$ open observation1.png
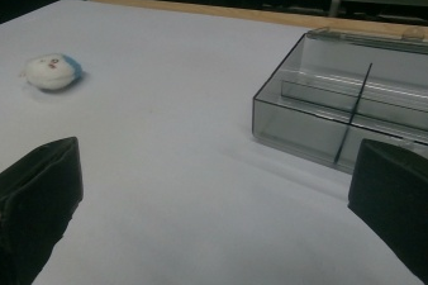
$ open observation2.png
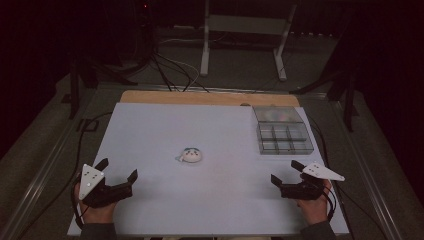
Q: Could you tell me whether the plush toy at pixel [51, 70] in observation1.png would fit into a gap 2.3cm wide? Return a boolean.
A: False
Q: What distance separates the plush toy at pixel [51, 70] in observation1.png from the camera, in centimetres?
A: The depth is 30.1cm.
